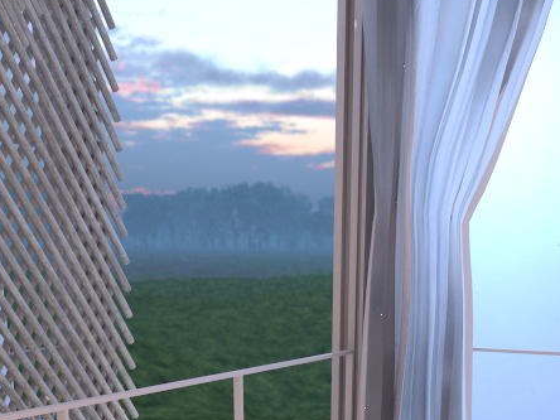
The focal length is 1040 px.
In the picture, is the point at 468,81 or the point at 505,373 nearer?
the point at 468,81

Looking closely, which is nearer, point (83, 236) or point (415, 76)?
point (415, 76)

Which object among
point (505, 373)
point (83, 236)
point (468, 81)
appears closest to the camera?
point (468, 81)

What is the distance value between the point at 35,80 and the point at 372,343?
2.43 meters

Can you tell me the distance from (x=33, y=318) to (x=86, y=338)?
0.43 meters

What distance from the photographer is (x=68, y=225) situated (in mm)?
4711

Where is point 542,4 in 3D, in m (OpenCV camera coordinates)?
(0.55, -0.39, 2.56)

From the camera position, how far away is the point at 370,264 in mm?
2586

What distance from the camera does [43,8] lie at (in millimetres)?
4683

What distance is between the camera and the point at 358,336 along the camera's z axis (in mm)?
2698

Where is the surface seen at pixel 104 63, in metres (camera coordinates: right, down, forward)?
(-0.72, -0.53, 5.09)

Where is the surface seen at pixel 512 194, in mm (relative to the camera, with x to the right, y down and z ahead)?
(1792, -116, 8899)

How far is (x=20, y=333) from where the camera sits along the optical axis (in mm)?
4330

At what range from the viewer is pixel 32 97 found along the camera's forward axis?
14.9 ft

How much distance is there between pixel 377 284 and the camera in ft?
8.39

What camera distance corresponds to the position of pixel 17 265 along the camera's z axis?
4.33 metres

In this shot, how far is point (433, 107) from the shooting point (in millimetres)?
2638

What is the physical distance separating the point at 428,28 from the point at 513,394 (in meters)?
6.53

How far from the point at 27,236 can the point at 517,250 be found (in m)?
5.24

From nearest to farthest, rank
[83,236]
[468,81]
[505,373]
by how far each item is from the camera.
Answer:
1. [468,81]
2. [83,236]
3. [505,373]

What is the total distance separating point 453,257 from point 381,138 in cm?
30

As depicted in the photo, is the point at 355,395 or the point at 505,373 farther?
the point at 505,373

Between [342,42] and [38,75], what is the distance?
7.38ft
